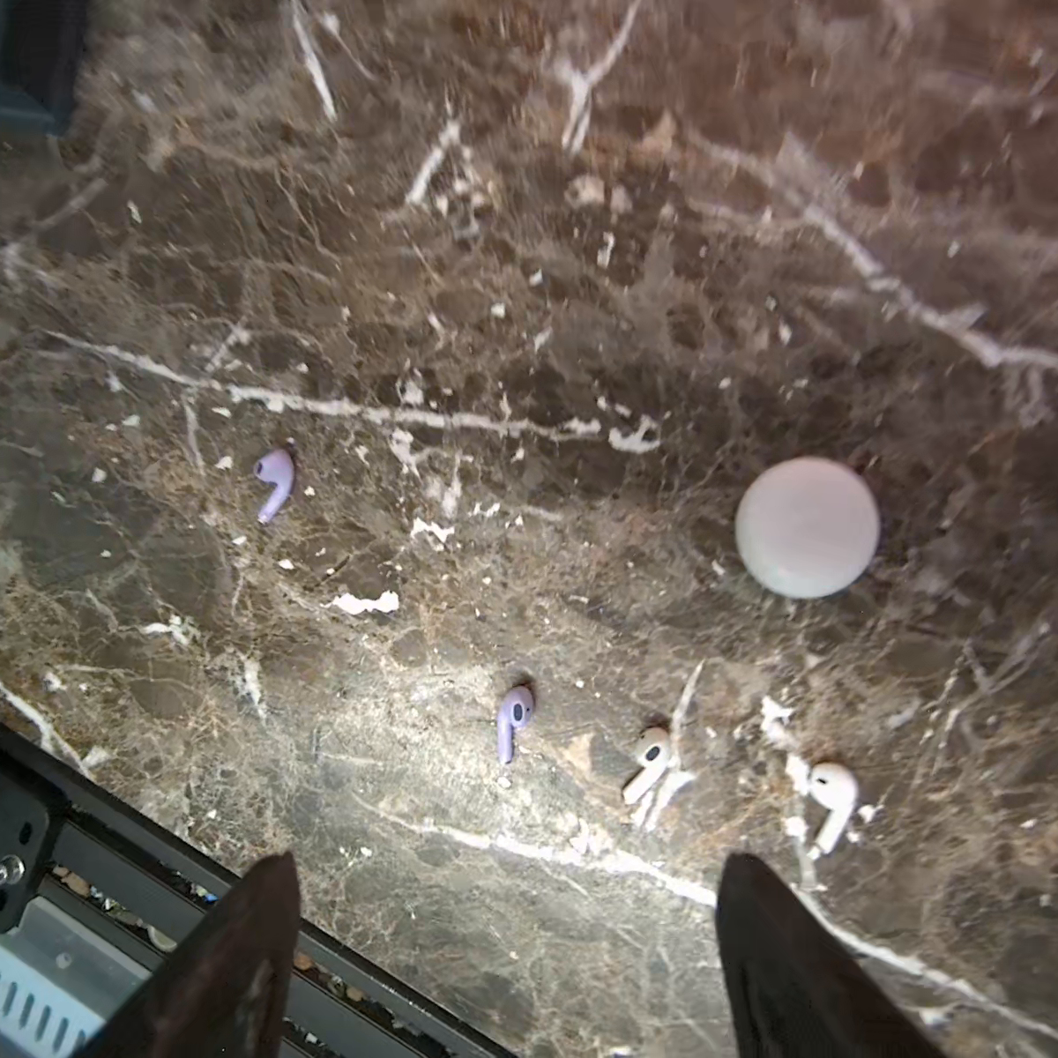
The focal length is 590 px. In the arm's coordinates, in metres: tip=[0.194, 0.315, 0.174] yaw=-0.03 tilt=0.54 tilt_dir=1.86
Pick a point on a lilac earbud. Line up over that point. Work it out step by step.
Lilac earbud: pixel (518, 703)
Where the gripper would land: (575, 691)
Error right in the image ~ -0.023 m
Error up in the image ~ -0.004 m
Image right, in the arm's axes = (cos(yaw), sin(yaw)) = (cos(-0.03), sin(-0.03)) = (1.000, -0.030)
Image up, in the arm's axes = (-sin(yaw), cos(yaw)) = (0.030, 1.000)
Move = error right * image right + error up * image up = -0.023 * (1.000, -0.030) + (-0.004) * (0.030, 1.000) = (-0.023, -0.003) m
Target = tip + move = (0.194, 0.315) + (-0.023, -0.003) = (0.171, 0.312) m
Distance to move = sqrt((-0.023)**2 + (-0.003)**2) = 0.023 m
Already lined up (within 0.02 m)? 0.023 >= 0.02, so no
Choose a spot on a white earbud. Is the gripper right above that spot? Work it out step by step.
White earbud: pixel (830, 777)
Where the gripper would land: (575, 691)
Error right in the image ~ 0.099 m
Error up in the image ~ -0.026 m
Image right, in the arm's axes = (cos(yaw), sin(yaw)) = (cos(-0.03), sin(-0.03)) = (1.000, -0.030)
Image up, in the arm's axes = (-sin(yaw), cos(yaw)) = (0.030, 1.000)
Move = error right * image right + error up * image up = 0.099 * (1.000, -0.030) + (-0.026) * (0.030, 1.000) = (0.098, -0.029) m
Target = tip + move = (0.194, 0.315) + (0.098, -0.029) = (0.292, 0.286) m
Distance to move = sqrt(0.098**2 + (-0.029)**2) = 0.102 m
Lined up (within 0.02 m)? 0.102 >= 0.02, so no
